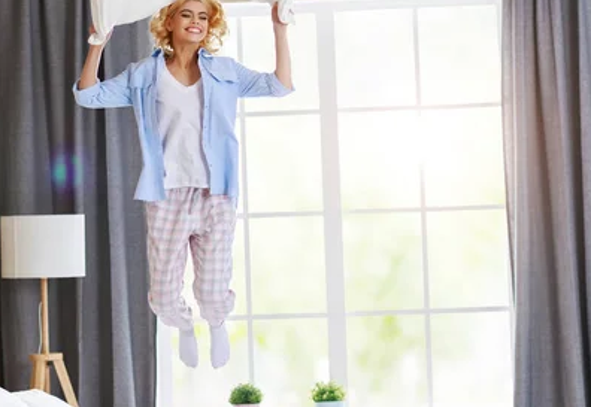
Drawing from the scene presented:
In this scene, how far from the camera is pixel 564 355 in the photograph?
537 centimetres

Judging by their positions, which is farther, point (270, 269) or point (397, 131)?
point (270, 269)

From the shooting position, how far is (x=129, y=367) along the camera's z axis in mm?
5517

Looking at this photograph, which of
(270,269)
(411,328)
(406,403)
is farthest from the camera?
(270,269)

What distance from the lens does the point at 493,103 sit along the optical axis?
5.77m

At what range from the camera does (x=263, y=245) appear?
35.1 feet

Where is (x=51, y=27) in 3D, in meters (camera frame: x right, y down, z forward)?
(-1.17, -0.85, 5.68)

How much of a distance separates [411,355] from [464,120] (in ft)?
9.75

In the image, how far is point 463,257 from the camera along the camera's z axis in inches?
337

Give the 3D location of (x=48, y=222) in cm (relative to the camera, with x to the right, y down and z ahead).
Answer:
(-108, 8, 519)

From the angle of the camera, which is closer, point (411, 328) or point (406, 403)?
point (406, 403)

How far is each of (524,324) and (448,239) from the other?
4.74 metres

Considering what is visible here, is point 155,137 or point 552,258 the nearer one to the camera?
point 155,137

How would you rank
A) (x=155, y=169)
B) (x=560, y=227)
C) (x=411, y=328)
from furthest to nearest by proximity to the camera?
(x=411, y=328), (x=560, y=227), (x=155, y=169)

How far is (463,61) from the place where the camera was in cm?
931

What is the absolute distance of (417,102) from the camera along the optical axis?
229 inches

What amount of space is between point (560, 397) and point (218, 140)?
2.15 metres

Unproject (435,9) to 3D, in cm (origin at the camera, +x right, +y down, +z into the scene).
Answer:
(69, -97, 586)

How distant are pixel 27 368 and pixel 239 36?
1912mm

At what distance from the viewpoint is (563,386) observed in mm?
5400

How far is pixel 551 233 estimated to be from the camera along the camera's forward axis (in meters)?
5.48

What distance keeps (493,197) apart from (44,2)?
13.3 ft

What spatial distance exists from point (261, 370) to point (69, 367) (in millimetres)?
2677
